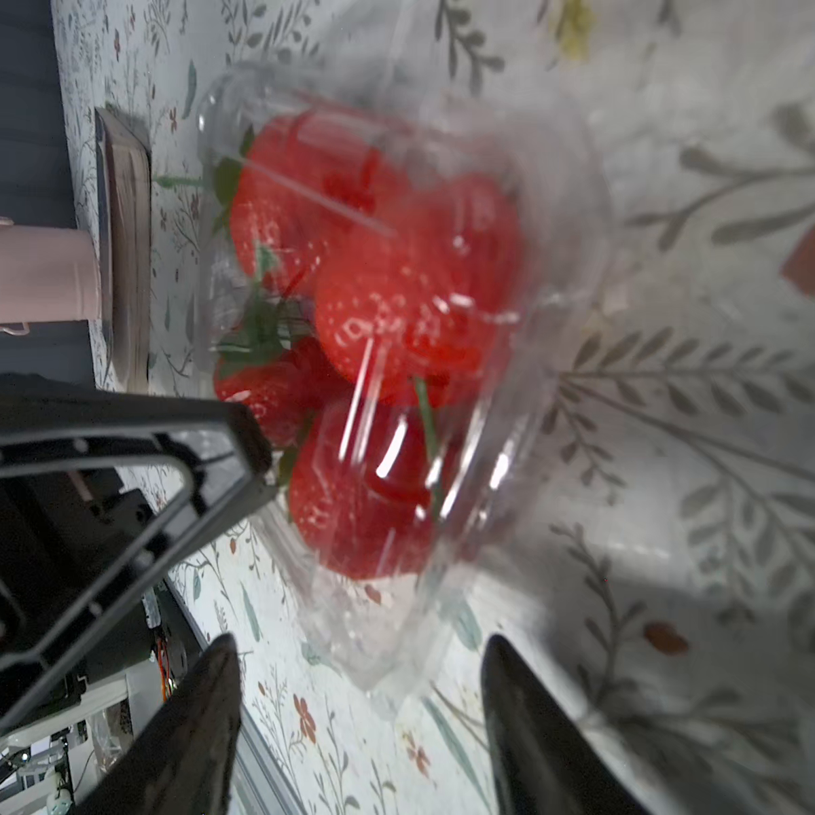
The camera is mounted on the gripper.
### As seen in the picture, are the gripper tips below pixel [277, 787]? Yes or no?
No.

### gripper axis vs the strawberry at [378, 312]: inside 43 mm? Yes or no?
No.

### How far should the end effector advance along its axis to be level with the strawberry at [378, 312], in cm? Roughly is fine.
2 cm in the pointing direction.

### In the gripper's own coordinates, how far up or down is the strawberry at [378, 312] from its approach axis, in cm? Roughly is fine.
You'd move 6 cm up.

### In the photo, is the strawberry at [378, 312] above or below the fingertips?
The strawberry at [378, 312] appears above the fingertips in the photo.

